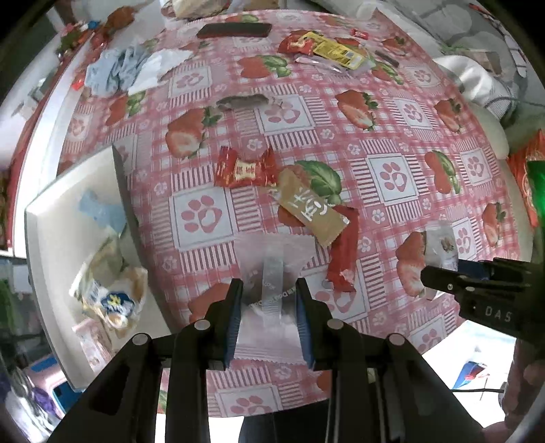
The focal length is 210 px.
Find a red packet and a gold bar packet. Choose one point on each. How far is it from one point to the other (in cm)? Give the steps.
Red packet: pixel (233, 172), depth ~ 21.4 cm
Gold bar packet: pixel (309, 208), depth ~ 20.9 cm
Offset in the image plane ~ 8.7 cm
Depth offset = 21.4 - 20.9 = 0.5 cm
Straight-line distance = sqrt(offset in the image plane**2 + depth offset**2) = sqrt(8.7**2 + 0.5**2) = 8.7 cm
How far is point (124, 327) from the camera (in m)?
0.155
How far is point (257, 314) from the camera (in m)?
0.123
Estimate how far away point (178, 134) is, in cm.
24.3
